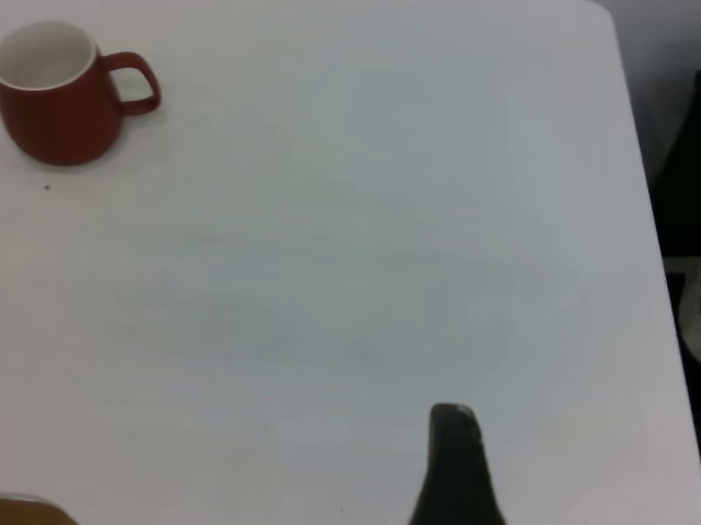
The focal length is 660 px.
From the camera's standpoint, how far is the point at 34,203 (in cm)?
54.4

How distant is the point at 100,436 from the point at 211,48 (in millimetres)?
378

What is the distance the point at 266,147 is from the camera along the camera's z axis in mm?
587

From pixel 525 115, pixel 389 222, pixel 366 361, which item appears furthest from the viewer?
pixel 525 115

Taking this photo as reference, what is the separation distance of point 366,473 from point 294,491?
0.050 m

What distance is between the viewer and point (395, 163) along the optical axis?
58.5 centimetres

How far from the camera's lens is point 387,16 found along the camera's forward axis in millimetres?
678

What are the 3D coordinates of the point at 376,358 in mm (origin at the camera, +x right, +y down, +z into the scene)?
(23, 67, 492)

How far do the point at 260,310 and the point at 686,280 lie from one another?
2.158 feet

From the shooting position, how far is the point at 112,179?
0.560 meters

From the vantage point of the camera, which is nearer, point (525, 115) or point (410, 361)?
point (410, 361)

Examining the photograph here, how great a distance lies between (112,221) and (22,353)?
12.3cm

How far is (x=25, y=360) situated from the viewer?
0.478 meters

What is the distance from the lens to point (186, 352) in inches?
19.15

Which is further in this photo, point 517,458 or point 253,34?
point 253,34

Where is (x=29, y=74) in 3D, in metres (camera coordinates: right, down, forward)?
(-0.247, -0.152, 0.526)

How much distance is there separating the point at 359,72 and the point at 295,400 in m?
0.330

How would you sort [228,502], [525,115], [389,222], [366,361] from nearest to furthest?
[228,502] → [366,361] → [389,222] → [525,115]

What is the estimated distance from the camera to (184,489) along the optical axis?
0.439 metres

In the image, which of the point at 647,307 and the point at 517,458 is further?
the point at 647,307

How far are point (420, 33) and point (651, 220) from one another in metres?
0.286

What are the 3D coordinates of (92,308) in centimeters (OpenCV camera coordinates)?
(-18.8, 3.1, 50.0)

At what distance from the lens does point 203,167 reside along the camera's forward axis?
57.1cm
